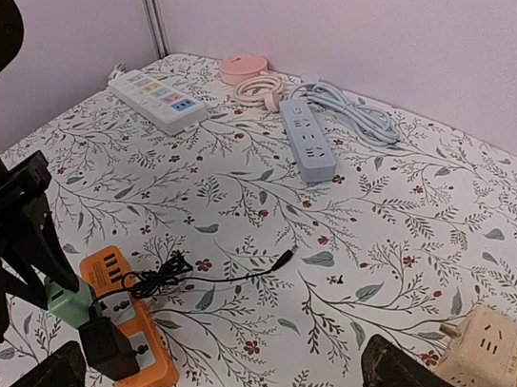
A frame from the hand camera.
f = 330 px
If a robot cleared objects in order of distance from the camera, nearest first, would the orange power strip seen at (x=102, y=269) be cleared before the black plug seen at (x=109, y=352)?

no

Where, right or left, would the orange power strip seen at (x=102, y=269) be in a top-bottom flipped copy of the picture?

left

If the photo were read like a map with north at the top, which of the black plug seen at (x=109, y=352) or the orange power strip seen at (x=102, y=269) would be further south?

the black plug

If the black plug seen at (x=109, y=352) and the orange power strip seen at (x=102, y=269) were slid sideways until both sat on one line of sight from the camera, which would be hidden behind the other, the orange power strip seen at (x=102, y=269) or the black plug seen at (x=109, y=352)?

the orange power strip

